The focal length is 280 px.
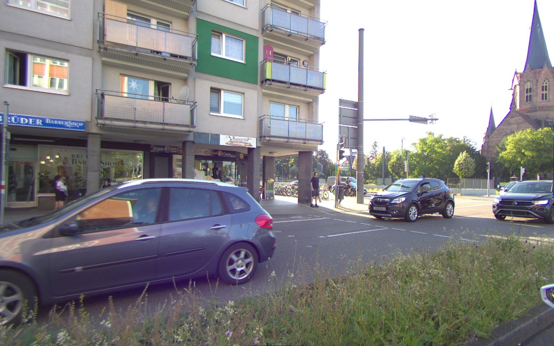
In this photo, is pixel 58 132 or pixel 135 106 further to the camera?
pixel 58 132

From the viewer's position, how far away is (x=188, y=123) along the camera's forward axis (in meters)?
13.3

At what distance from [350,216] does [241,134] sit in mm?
6821

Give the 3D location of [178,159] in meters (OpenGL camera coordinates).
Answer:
(-5.65, 0.84, -15.87)

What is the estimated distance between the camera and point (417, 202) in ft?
36.5

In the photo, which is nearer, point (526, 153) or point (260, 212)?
point (260, 212)

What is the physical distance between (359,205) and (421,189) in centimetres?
530

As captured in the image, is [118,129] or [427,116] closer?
[118,129]

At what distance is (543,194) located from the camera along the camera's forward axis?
1056 centimetres

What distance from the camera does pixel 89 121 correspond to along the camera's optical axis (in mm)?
11330

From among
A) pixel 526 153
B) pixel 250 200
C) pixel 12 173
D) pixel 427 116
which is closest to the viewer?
pixel 250 200

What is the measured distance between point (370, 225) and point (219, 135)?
8.40 metres

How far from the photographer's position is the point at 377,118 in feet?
67.0

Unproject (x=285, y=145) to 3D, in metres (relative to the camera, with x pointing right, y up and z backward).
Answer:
(0.39, 1.61, -16.22)

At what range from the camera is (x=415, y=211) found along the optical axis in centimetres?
1092

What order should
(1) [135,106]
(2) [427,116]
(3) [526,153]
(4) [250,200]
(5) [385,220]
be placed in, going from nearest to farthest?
(4) [250,200]
(5) [385,220]
(1) [135,106]
(2) [427,116]
(3) [526,153]

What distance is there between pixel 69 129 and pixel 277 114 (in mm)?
9143

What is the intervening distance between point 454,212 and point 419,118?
12.3 m

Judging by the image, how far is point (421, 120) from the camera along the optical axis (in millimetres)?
22681

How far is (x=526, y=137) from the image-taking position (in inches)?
2726

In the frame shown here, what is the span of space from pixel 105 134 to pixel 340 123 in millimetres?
13717

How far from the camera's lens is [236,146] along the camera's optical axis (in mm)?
16536

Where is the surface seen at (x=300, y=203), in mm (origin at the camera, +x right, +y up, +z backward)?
(1211, -1537, -16282)
